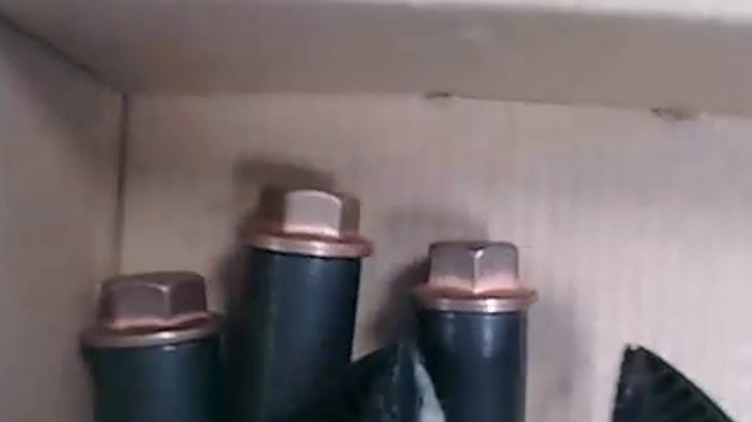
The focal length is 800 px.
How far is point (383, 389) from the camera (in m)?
0.117
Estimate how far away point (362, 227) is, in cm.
12.9
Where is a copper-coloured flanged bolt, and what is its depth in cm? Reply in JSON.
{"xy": [311, 224], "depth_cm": 11.9}
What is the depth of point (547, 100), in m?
0.127
